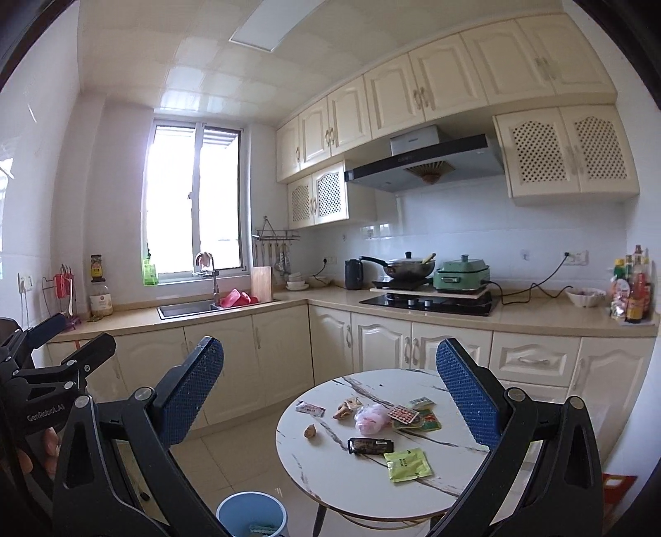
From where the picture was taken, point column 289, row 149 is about 7.3 feet away.
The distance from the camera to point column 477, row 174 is 4.4 feet.
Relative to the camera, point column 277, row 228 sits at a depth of 7.8 feet.
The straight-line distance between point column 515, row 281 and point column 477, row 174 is 2.4 feet.
